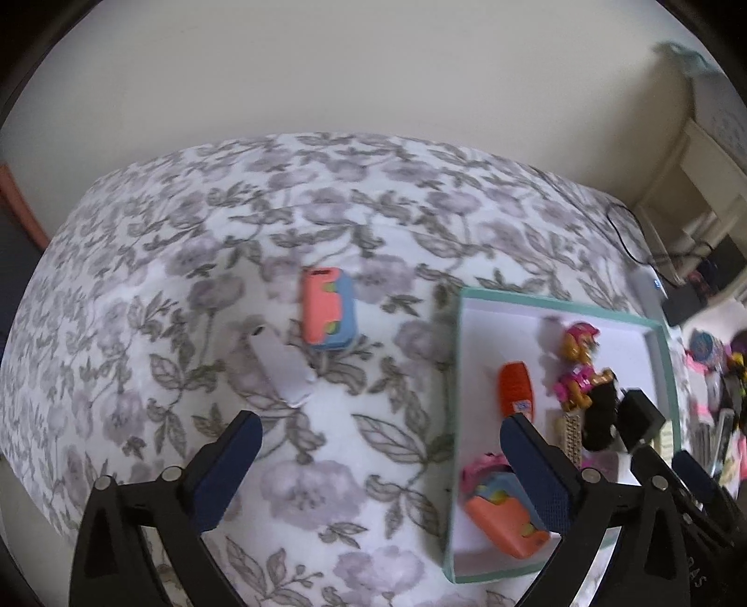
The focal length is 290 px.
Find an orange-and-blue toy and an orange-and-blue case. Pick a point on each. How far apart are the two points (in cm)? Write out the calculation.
Orange-and-blue toy: pixel (507, 523), depth ≈ 14.2 cm
Orange-and-blue case: pixel (327, 315), depth ≈ 22.4 cm
Difference across the image ≈ 18.5 cm
Depth difference = 22.4 - 14.2 = 8.2 cm
Straight-line distance = sqrt(difference across the image^2 + depth difference^2) = sqrt(18.5^2 + 8.2^2) = 20.2 cm
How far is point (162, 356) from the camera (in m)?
0.219
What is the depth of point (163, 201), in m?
0.317
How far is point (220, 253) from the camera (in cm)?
27.1
